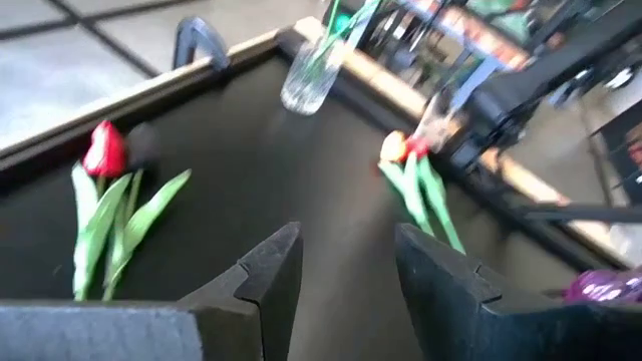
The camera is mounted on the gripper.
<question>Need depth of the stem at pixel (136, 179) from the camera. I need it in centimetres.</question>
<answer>30.5 centimetres.</answer>
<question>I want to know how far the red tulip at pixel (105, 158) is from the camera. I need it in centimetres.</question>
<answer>The red tulip at pixel (105, 158) sits about 28.6 centimetres away.</answer>
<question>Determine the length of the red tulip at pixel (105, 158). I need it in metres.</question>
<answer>My estimate is 0.044 metres.</answer>
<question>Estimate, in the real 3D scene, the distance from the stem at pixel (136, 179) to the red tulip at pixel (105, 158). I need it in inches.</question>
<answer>~1.2 inches</answer>
